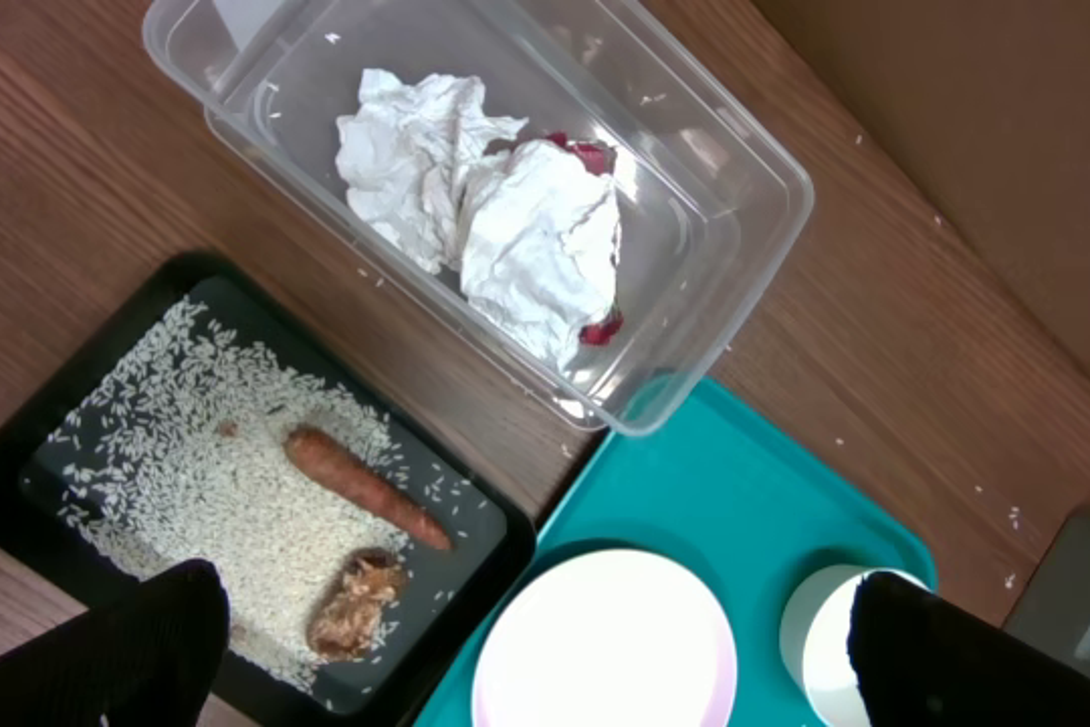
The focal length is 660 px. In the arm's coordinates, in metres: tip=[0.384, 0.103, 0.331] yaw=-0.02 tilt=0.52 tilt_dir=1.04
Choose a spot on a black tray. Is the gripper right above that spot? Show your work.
Black tray: at (11, 483)
Where the gripper would land: (396, 414)
Offset right in the picture: about -0.212 m
Offset up in the picture: about -0.037 m
Picture right, in the arm's axes = (cos(yaw), sin(yaw)) = (cos(-0.02), sin(-0.02)) = (1.000, -0.020)
Picture up, in the arm's axes = (-sin(yaw), cos(yaw)) = (0.020, 1.000)
Move = offset right * picture right + offset up * picture up = -0.212 * (1.000, -0.020) + (-0.037) * (0.020, 1.000) = (-0.213, -0.033) m
Goal = tip + move = (0.384, 0.103) + (-0.213, -0.033) = (0.171, 0.070) m
Distance to move = sqrt((-0.213)^2 + (-0.033)^2) = 0.216 m
Lined up (within 0.02 m)? 0.216 >= 0.02, so no
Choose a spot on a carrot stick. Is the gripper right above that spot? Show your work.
Carrot stick: at (321, 457)
Where the gripper would land: (396, 414)
Offset right in the picture: about -0.045 m
Offset up in the picture: about -0.023 m
Picture right, in the arm's axes = (cos(yaw), sin(yaw)) = (cos(-0.02), sin(-0.02)) = (1.000, -0.020)
Picture up, in the arm's axes = (-sin(yaw), cos(yaw)) = (0.020, 1.000)
Move = offset right * picture right + offset up * picture up = -0.045 * (1.000, -0.020) + (-0.023) * (0.020, 1.000) = (-0.045, -0.022) m
Goal = tip + move = (0.384, 0.103) + (-0.045, -0.022) = (0.339, 0.081) m
Distance to move = sqrt((-0.045)^2 + (-0.022)^2) = 0.050 m
Lined up (within 0.02 m)? 0.050 >= 0.02, so no
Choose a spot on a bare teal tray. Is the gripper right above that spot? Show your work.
Bare teal tray: at (707, 493)
Where the gripper would land: (396, 414)
Offset right in the picture: about 0.218 m
Offset up in the picture: about -0.060 m
Picture right, in the arm's axes = (cos(yaw), sin(yaw)) = (cos(-0.02), sin(-0.02)) = (1.000, -0.020)
Picture up, in the arm's axes = (-sin(yaw), cos(yaw)) = (0.020, 1.000)
Move = offset right * picture right + offset up * picture up = 0.218 * (1.000, -0.020) + (-0.060) * (0.020, 1.000) = (0.217, -0.064) m
Goal = tip + move = (0.384, 0.103) + (0.217, -0.064) = (0.601, 0.039) m
Distance to move = sqrt(0.217^2 + (-0.064)^2) = 0.226 m
Lined up (within 0.02 m)? 0.226 >= 0.02, so no
